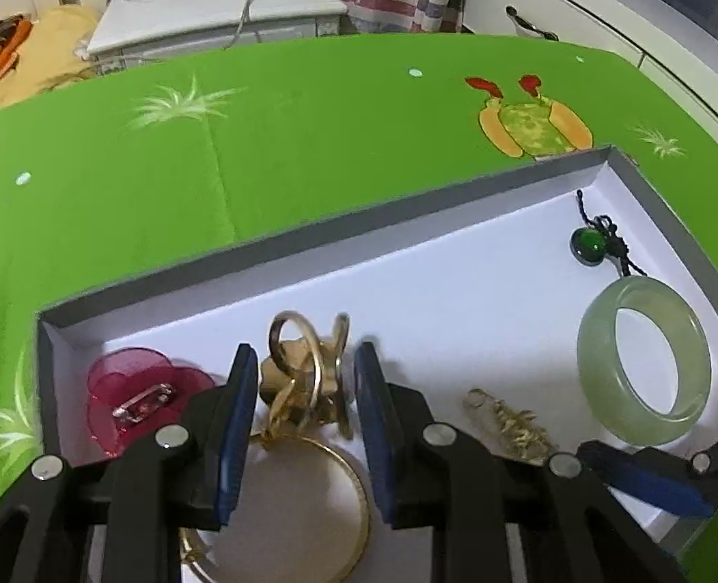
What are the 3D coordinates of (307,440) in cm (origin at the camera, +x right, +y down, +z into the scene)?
(-1.6, 5.0, 13.3)

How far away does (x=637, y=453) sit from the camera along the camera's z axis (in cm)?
11.7

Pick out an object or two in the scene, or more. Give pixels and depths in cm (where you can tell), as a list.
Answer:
- green cartoon-print cloth (102, 186): 18.9 cm
- red flower brooch (134, 399): 11.3 cm
- tangled gold ornament (308, 378): 13.6 cm
- gold bangle (308, 556)
- shallow white tray (468, 306): 17.1 cm

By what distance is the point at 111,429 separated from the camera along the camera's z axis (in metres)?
0.107

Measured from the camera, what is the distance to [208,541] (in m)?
0.112

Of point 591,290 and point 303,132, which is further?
point 303,132

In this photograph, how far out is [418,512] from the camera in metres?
0.073

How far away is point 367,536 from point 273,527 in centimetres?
3.0

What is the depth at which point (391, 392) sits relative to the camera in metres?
0.101

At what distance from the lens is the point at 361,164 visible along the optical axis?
216 mm

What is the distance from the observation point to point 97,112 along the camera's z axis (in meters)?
0.222

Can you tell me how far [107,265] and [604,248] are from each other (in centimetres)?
24.0

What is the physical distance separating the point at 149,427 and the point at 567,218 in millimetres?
214

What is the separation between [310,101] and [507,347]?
18.5 centimetres

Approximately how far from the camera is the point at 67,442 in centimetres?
10.4

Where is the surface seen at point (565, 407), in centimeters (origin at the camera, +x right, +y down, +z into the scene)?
(8.4, 4.7, 15.1)

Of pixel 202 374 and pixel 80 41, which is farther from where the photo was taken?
pixel 80 41
